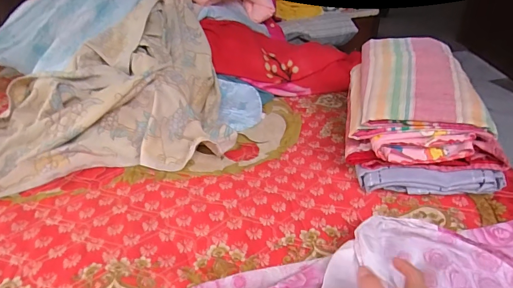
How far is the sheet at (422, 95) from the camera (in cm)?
84.5
